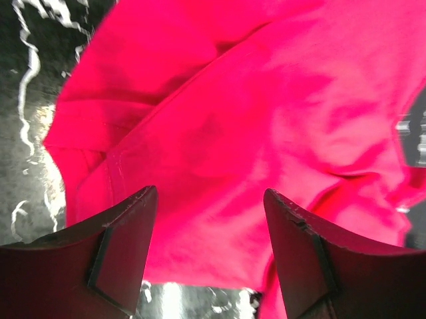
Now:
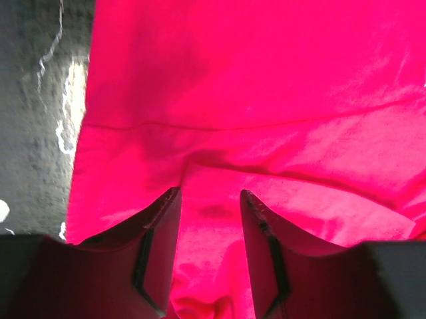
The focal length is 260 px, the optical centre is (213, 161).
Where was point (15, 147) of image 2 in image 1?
out of view
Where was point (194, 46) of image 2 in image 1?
out of view
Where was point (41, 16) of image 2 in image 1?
out of view
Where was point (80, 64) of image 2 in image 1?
out of view
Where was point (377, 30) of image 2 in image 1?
out of view
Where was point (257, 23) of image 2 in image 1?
out of view
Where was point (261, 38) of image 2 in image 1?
out of view
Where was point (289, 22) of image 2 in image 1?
out of view
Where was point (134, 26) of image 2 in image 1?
out of view
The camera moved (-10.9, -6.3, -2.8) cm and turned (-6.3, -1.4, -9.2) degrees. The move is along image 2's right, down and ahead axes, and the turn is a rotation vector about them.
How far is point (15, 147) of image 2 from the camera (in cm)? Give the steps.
Match in image 1: out of view, so can't triangulate
Estimated depth ≈ 13.5 cm
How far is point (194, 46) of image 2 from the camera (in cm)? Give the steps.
Match in image 1: out of view, so can't triangulate
Estimated depth ≈ 13.2 cm
